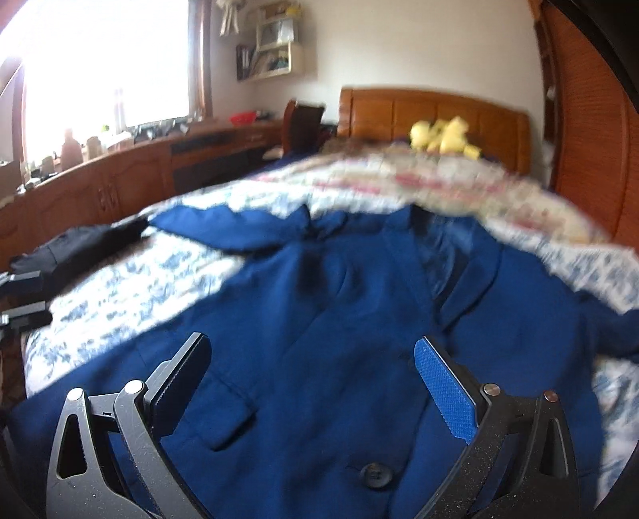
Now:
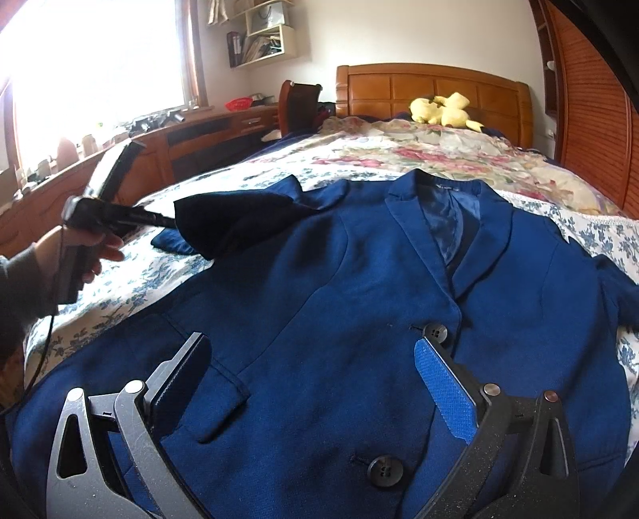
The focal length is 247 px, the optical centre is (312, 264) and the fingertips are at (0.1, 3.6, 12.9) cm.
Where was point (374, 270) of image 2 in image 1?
[370, 299]
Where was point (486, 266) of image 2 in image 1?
[472, 299]
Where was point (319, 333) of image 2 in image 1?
[319, 357]
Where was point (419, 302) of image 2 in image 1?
[410, 331]
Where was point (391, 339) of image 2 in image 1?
[383, 364]
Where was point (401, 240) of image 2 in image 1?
[395, 271]
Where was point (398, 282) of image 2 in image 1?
[391, 311]
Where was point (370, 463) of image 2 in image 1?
[362, 469]
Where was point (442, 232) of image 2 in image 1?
[433, 266]
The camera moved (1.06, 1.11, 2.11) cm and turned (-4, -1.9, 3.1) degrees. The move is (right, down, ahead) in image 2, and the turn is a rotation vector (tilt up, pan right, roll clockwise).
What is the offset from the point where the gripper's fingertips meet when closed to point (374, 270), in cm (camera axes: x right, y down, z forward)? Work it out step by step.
Match in image 1: (370, 299)
Lens distortion: small
Corrected for the turn = (370, 299) rotated by (4, 1.9, -3.1) degrees = (380, 278)
Disparity in y = 278 − 270 = 8 px, too small to triangulate
Depth ≈ 22.6 cm
Right of the camera = (x − centre x) × depth ÷ focal length = (374 − 312) × 22.6 ÷ 247 = 5.7 cm
Down from the camera = (y − centre y) × depth ÷ focal length = (270 − 264) × 22.6 ÷ 247 = 0.5 cm
Offset = (right, down, depth) − fingertips = (5.7, 0.5, 22.6) − (0.1, 3.6, 12.9) = (5.6, -3.1, 9.7) cm
Between the fingers? no
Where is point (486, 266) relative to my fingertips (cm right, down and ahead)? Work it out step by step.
Match in image 1: (472, 299)
Lens distortion: too large to triangulate
Depth ≈ 22.1 cm
Right of the camera ≈ 19.0 cm
Down from the camera ≈ 0.2 cm
Offset = (right, down, depth) − fingertips = (19.0, 0.2, 22.1) − (0.1, 3.6, 12.9) = (18.9, -3.4, 9.2) cm
Between the fingers? no
